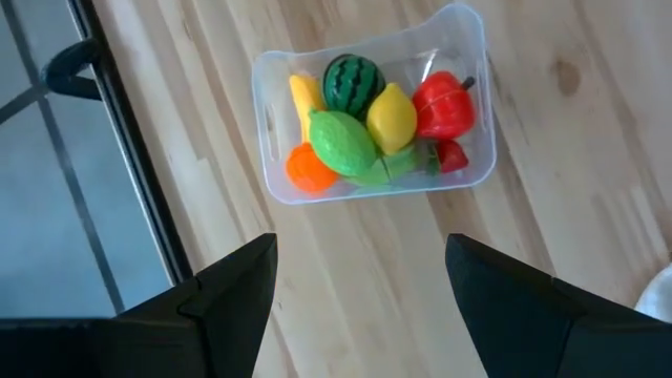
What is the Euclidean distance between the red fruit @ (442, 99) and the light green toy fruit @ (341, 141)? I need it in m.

0.092 meters.

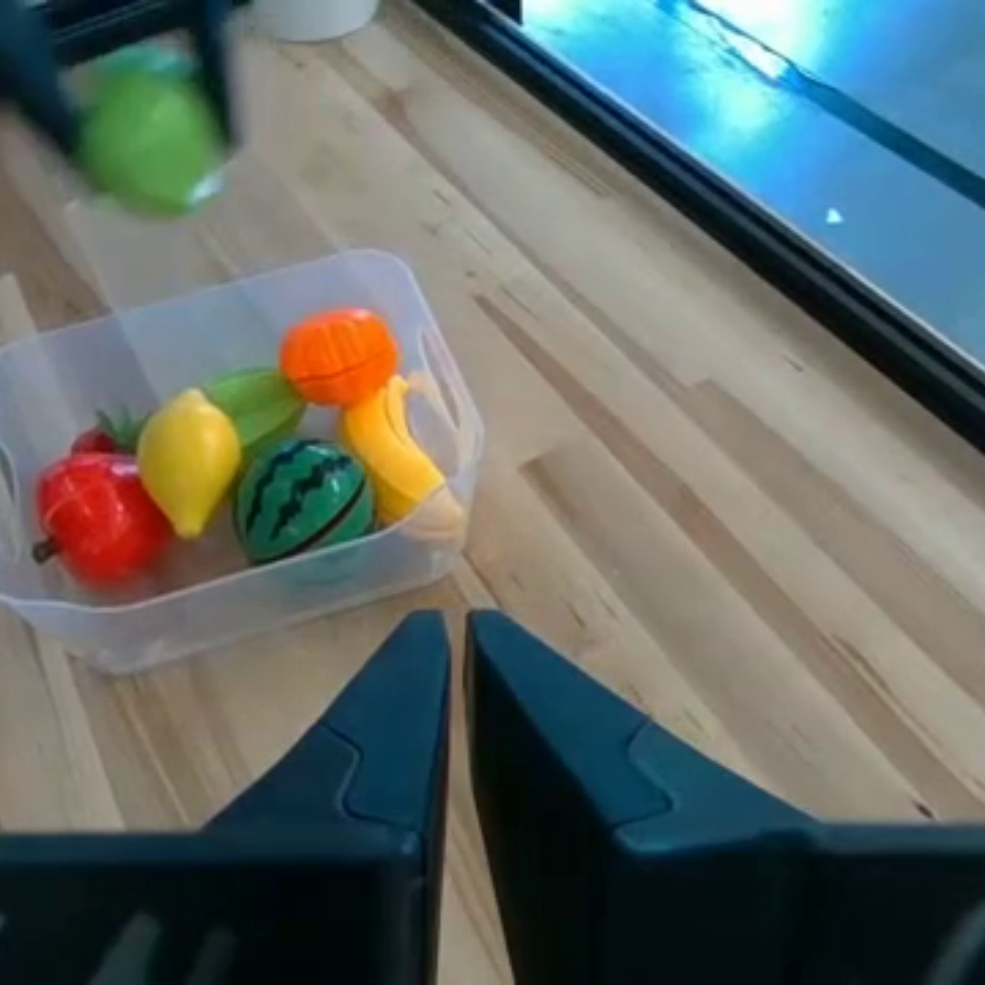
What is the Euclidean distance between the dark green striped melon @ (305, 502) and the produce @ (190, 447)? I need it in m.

0.055 meters.

